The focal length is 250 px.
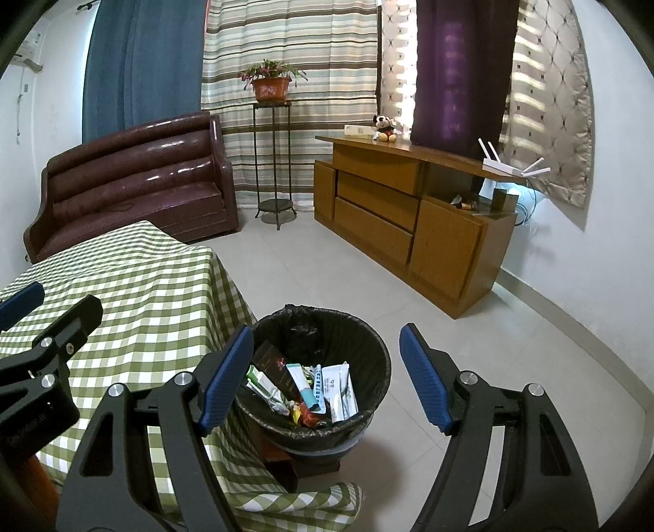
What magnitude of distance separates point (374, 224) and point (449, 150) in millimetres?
646

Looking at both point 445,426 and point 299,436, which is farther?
point 299,436

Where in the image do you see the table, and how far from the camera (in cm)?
[155, 286], 30.6 cm

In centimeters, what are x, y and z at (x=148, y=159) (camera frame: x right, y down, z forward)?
(-153.1, -89.1, 161.7)

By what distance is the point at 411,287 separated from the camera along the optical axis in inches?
50.38

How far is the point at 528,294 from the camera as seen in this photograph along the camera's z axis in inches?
43.42

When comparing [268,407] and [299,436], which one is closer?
[299,436]

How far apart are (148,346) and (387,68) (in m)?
2.175

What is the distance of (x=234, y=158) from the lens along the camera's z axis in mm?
2061

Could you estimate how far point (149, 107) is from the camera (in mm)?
1504

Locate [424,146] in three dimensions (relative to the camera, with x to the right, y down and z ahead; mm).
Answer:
(619, -748, 1401)

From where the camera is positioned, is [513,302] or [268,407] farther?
[513,302]

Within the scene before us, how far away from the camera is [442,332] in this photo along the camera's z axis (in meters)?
0.999

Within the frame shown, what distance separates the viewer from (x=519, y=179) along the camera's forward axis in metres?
0.833

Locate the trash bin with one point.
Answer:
(314,368)

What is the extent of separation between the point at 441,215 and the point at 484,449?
41.06 inches

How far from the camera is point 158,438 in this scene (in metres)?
0.136

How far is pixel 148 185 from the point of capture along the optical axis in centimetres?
161.4

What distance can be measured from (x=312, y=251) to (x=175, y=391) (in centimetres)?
155.2
